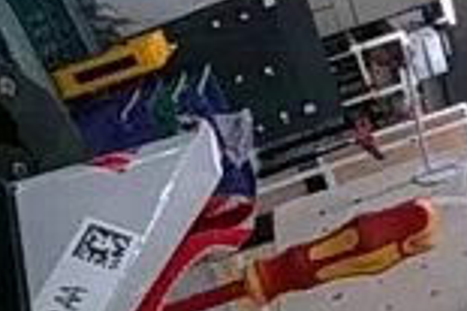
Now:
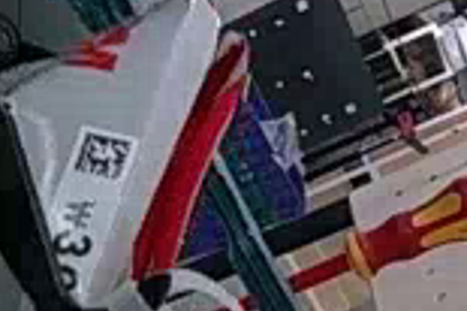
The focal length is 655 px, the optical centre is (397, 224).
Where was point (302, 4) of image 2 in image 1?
[269, 0]
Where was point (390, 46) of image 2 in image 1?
[356, 49]
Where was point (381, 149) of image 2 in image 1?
[337, 152]
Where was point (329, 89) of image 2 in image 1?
[291, 87]
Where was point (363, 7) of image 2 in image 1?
[332, 7]
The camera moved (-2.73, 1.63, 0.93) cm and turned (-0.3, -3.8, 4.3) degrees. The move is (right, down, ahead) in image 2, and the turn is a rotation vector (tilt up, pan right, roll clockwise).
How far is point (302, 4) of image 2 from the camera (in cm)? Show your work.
Same point in image 1: (269, 0)
Lens distortion: small
Without the rotation = (269, 0) rotated by (0.3, 3.8, -4.3) degrees = (297, 7)
Disparity in x = 297 − 302 = -5 px, too small to triangulate
Estimated depth ≈ 339.0 cm
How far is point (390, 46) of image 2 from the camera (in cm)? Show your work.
Same point in image 1: (356, 49)
Lens distortion: small
Without the rotation = (356, 49) rotated by (0.3, 3.8, -4.3) degrees = (386, 48)
Disparity in x = 386 − 390 = -4 px, too small to triangulate
Estimated depth ≈ 548.0 cm
